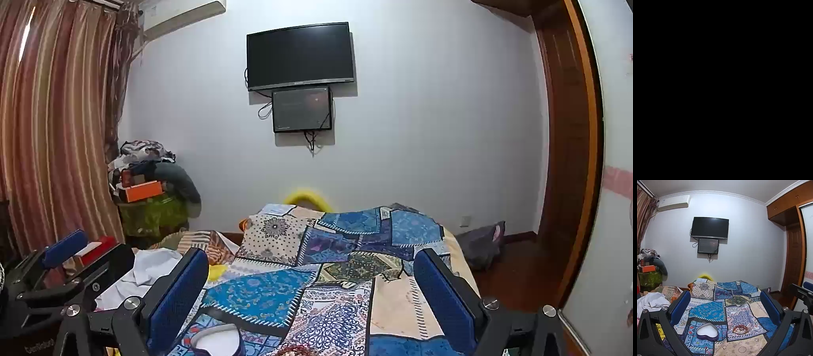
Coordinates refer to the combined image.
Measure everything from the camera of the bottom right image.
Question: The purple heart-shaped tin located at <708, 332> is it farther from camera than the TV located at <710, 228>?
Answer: no

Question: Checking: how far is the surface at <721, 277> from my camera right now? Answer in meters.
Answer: 1.750 meters

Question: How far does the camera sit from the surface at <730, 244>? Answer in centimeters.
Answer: 167.2 centimeters

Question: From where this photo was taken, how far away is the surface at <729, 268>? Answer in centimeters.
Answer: 174.3 centimeters

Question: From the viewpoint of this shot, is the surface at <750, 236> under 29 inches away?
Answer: no

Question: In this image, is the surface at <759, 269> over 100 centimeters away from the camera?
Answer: yes

